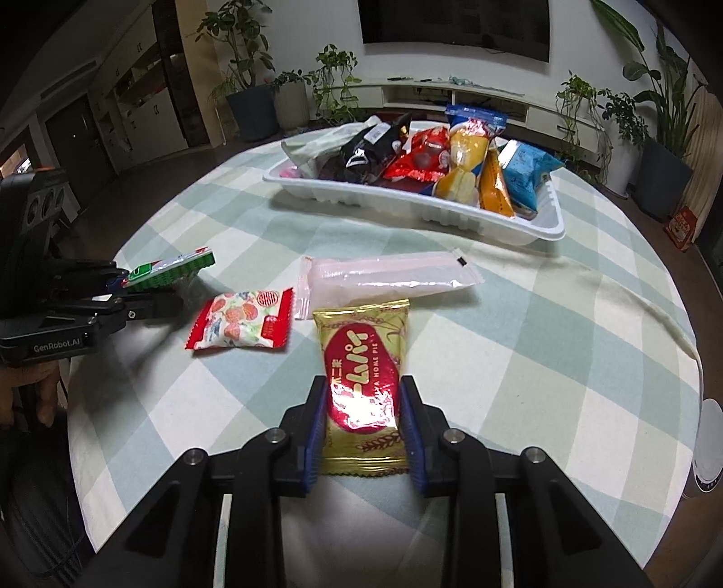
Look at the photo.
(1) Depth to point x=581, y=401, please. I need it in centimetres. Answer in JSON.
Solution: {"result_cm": 10.8}
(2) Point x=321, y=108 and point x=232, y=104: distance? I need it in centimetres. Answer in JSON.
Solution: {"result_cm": 86.2}
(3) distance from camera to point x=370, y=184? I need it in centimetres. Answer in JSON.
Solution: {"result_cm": 22.2}
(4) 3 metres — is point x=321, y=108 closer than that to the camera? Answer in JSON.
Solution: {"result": true}
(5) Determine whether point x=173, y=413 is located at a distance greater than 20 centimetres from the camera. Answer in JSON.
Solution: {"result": false}
